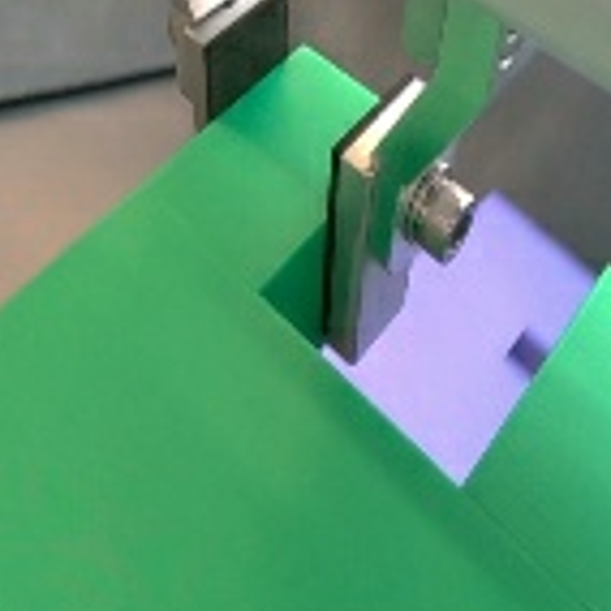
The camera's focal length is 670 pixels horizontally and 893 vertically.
Depth to the point at <552, 135>, please. 527 millimetres
Of the point at <6, 531> and the point at <432, 423>, is the latter farther from the camera? Answer yes or no. Yes
Quick one: depth of the point at <225, 402>? 102 millimetres
The point at <557, 376> from the point at <6, 531>, distance? 84 millimetres
How far off is the point at <191, 419> from whoever took this picture? 100 millimetres
What depth would a depth sensor at the camera report for the point at <557, 376>? 105 millimetres
